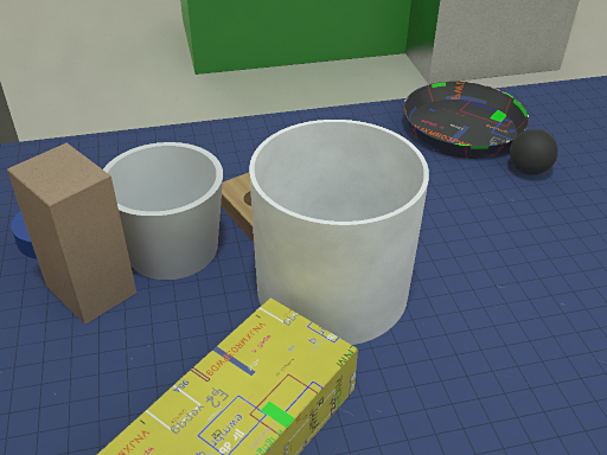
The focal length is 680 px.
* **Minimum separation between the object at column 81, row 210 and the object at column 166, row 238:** 0.4 centimetres
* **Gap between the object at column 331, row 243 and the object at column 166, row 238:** 3.3 centimetres
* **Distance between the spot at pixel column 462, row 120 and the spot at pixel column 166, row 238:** 36.5 centimetres
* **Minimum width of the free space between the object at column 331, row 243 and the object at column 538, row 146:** 16.9 centimetres
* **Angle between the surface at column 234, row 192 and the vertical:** 90 degrees
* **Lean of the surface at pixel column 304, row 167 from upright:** 1 degree
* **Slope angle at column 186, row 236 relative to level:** 83 degrees
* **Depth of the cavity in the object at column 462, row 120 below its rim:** 1.7 centimetres
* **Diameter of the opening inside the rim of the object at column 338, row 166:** 11.4 centimetres
